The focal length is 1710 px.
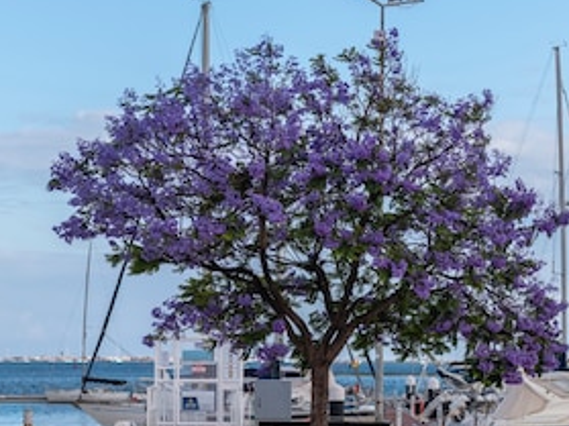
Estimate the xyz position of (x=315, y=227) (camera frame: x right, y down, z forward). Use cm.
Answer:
(37, 17, 2076)

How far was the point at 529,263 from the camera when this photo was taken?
73.4 feet

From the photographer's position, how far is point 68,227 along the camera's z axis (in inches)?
871

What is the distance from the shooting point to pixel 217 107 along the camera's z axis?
21.7 meters

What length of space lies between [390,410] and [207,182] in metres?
32.5

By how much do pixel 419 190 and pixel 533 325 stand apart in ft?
8.47

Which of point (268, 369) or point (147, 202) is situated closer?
point (147, 202)

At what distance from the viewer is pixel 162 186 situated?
2176 cm

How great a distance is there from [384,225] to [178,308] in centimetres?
328

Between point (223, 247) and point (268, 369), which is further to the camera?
point (268, 369)

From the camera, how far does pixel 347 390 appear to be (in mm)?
64704

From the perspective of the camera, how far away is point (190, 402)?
37210 mm

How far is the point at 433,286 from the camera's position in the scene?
21.5m

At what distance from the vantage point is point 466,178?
21.9m

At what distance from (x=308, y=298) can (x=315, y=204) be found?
226 cm

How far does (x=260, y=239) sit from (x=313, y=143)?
138 centimetres

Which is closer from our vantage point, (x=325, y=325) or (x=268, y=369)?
(x=325, y=325)

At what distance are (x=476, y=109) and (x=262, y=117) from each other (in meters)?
2.90

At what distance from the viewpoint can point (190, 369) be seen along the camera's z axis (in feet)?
130

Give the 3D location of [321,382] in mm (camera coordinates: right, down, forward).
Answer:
(480, 2213, 22301)

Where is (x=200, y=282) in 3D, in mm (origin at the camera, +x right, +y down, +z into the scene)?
(-1115, 925, 22809)
